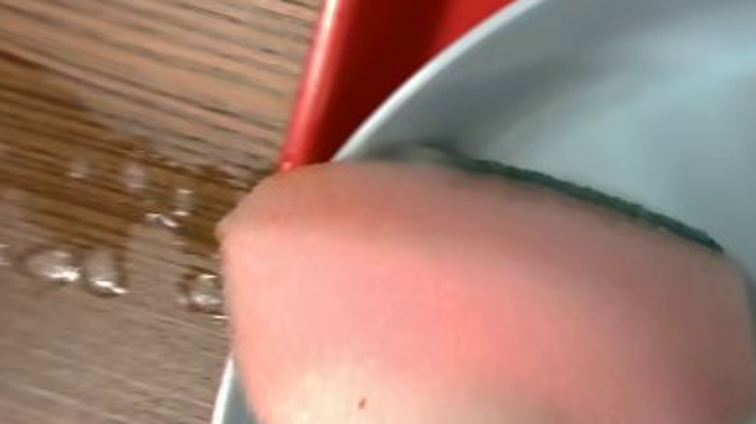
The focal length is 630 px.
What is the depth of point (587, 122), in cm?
9.4
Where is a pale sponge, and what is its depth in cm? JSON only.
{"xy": [500, 367], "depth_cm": 7.4}
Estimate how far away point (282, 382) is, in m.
0.08
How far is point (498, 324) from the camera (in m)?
0.07
